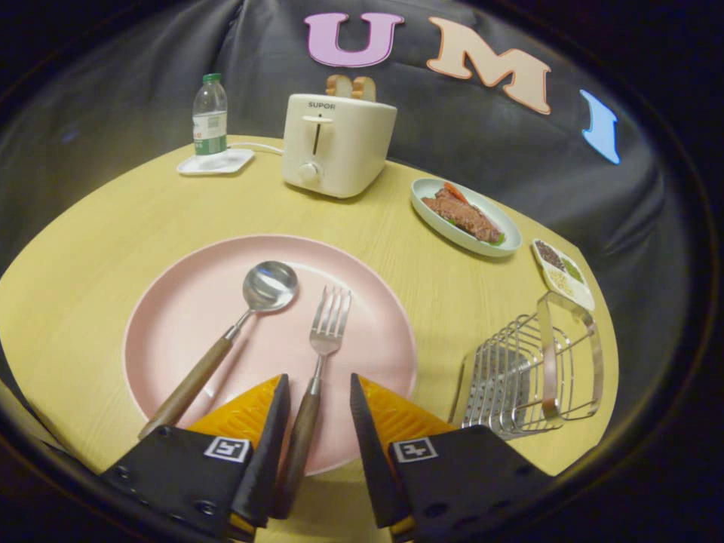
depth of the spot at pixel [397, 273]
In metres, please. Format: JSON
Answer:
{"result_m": 0.263}
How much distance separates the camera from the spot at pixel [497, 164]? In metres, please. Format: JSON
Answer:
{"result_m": 0.542}
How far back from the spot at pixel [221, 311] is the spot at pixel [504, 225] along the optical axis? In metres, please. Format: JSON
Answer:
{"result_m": 0.226}
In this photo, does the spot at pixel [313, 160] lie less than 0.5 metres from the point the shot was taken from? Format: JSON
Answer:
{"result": true}
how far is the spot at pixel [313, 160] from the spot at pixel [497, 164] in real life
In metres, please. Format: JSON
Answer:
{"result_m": 0.532}
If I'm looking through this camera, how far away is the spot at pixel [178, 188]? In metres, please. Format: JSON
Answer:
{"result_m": 0.299}
